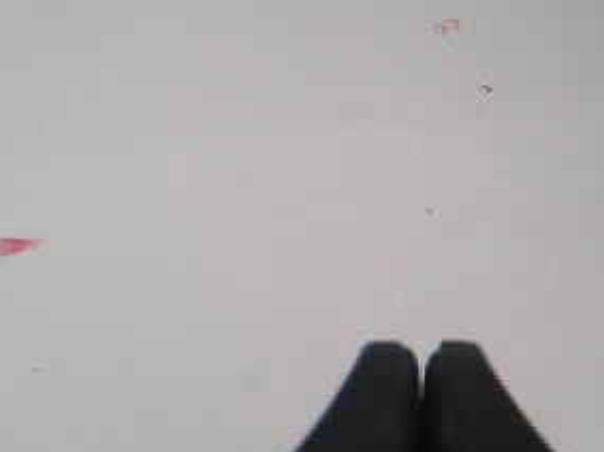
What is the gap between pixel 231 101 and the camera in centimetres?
51.9

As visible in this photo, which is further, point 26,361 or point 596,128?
point 596,128

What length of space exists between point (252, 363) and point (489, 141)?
15.9 centimetres

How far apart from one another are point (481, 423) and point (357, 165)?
1.211ft

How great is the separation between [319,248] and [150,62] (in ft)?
0.63

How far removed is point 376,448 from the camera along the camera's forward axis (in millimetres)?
91

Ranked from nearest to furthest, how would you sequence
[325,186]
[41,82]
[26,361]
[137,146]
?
[26,361], [325,186], [137,146], [41,82]

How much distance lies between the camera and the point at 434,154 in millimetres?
460

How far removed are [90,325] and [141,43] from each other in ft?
0.74

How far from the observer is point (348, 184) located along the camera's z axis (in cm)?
45.1

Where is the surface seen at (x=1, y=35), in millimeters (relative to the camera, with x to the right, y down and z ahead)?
(-168, -108, 611)

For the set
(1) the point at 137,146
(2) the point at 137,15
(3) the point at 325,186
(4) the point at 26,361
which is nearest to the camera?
(4) the point at 26,361

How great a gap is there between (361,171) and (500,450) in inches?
14.54

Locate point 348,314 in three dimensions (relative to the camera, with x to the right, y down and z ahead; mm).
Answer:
(17, 32, 386)

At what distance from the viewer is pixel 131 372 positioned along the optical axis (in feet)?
1.24

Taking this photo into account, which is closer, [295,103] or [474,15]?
[295,103]

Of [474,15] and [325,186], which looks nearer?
[325,186]

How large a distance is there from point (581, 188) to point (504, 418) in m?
0.35

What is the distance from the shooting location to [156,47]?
1.886 feet

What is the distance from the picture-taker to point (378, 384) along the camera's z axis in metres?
0.10

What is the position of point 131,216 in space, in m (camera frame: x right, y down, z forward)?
(-0.072, -0.004, 0.454)

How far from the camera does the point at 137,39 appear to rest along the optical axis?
0.59 metres

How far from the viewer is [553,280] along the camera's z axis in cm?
38.5
